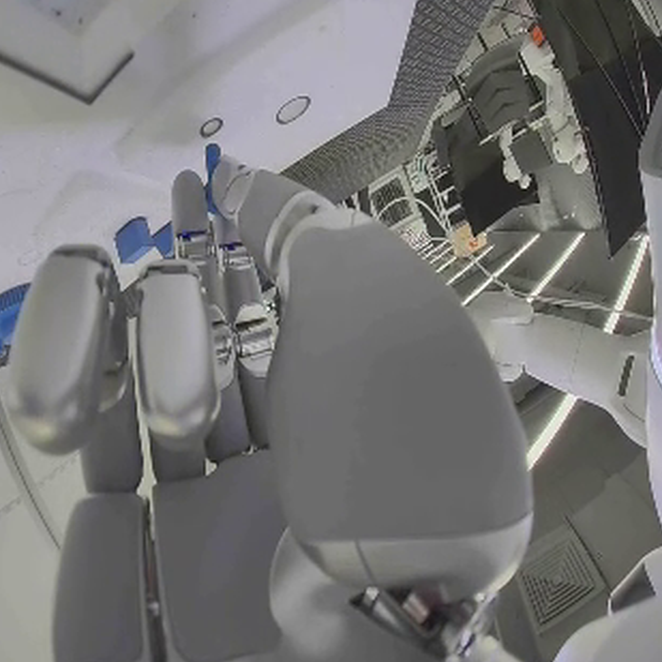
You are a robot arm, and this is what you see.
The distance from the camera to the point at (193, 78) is 8.5 cm.
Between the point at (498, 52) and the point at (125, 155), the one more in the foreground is the point at (125, 155).
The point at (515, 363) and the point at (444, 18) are 41.9 cm apart.
